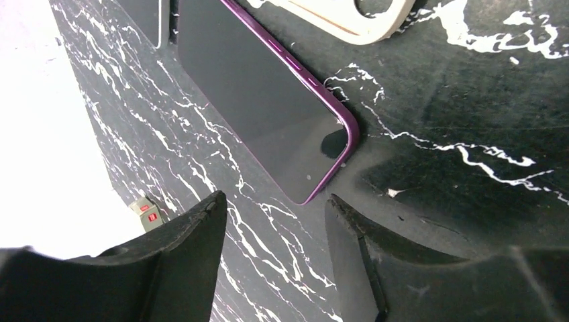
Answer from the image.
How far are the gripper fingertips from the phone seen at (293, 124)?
roughly 40 millimetres
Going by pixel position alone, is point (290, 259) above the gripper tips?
no
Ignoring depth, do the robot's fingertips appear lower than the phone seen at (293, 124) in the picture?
yes
